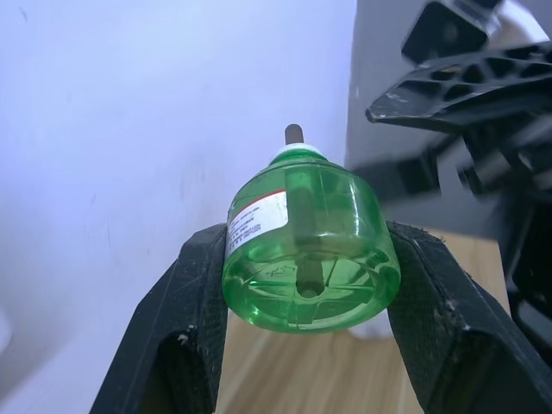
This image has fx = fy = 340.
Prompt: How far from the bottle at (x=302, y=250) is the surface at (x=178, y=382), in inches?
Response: approx 1.4 inches

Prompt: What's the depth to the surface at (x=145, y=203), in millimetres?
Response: About 244 millimetres from the camera.

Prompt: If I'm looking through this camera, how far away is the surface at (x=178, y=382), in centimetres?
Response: Its depth is about 6.2 centimetres.

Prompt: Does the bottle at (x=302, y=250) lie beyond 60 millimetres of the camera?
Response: Yes.

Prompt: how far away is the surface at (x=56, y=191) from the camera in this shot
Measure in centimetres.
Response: It's 18.4 centimetres away.

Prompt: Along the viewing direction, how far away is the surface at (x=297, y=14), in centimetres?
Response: 39.2 centimetres or so.

